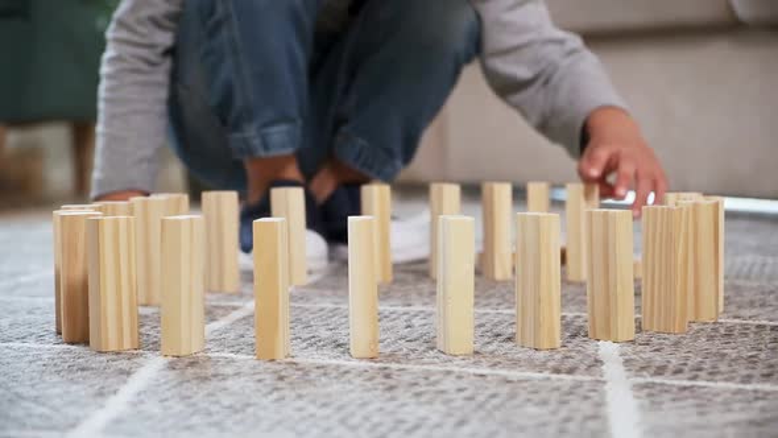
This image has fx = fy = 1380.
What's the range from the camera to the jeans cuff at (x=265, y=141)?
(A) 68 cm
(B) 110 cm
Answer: B
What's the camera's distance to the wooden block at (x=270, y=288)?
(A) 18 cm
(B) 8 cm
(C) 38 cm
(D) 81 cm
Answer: D
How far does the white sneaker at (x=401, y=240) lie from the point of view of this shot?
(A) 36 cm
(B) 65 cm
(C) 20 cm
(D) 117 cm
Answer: D
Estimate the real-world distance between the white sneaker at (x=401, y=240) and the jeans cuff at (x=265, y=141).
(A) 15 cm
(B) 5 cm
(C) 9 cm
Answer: A
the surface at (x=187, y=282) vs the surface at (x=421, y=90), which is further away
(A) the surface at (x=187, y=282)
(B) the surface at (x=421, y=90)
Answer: B
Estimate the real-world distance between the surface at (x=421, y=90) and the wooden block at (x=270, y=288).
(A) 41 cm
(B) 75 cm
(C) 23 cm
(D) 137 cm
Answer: A
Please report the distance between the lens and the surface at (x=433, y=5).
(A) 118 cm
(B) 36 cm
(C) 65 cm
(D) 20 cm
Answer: A
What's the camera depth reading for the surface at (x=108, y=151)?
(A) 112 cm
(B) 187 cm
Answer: A
